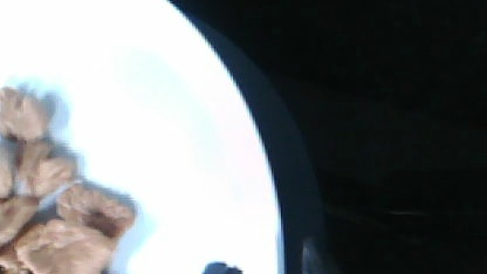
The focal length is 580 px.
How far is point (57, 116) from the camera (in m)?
0.179
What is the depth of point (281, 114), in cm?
16.3
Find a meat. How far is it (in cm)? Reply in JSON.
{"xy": [21, 117], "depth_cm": 18.0}
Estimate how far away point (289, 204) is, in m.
0.156
